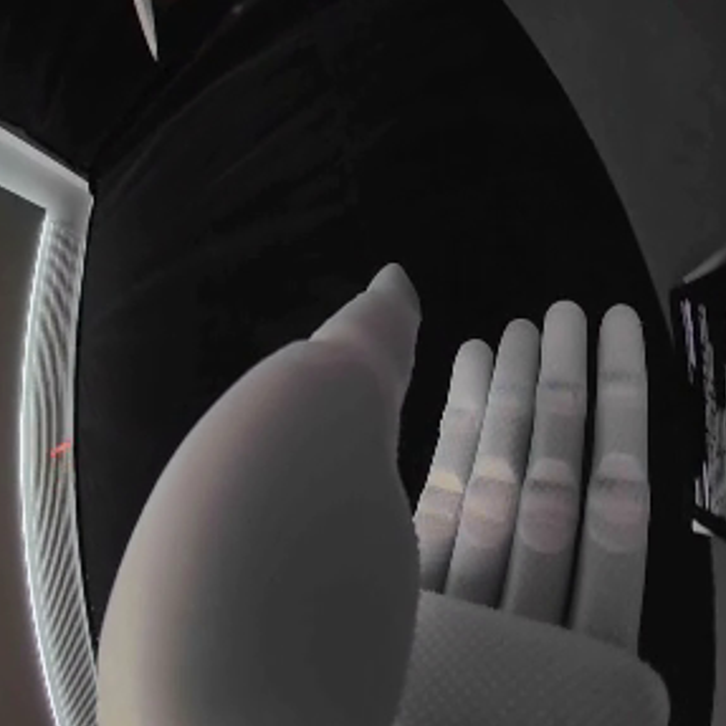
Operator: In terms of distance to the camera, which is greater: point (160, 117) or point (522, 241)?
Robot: Point (160, 117)
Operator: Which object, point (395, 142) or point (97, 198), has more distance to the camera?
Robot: Point (97, 198)
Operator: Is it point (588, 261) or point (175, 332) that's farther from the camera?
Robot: Point (175, 332)
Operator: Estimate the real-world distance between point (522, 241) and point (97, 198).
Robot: Approx. 185.6 centimetres
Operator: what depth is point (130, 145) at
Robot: Approx. 128.3 centimetres
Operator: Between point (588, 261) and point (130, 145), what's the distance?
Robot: Approx. 178.2 centimetres
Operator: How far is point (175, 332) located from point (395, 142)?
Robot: Approx. 71.8 centimetres
